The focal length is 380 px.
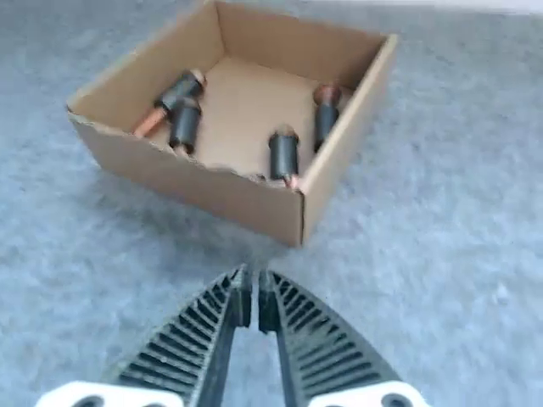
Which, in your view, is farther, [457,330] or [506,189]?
[506,189]

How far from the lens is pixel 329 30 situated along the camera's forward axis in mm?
273

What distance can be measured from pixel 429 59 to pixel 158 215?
0.254m

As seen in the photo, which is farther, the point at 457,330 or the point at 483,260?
the point at 483,260

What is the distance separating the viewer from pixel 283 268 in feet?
0.673

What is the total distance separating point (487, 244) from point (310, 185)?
109 mm

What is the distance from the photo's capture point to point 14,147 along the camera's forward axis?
27.1cm

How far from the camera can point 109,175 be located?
0.252 m

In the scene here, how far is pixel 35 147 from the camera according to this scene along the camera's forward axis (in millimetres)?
271

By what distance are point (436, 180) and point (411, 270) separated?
69mm

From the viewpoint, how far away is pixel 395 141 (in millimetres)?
264

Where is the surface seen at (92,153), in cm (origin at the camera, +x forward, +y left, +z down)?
(24.3, 12.0, -3.2)

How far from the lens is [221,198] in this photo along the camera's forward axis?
0.210 meters

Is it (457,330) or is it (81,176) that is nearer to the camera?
(457,330)

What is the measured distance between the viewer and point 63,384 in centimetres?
17.2

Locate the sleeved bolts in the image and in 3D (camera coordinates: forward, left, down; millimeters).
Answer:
(282, 154), at (233, -1, -30)

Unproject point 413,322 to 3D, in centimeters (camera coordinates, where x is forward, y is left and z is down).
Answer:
(18.5, -6.4, 5.7)

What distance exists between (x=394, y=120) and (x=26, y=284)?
0.251m
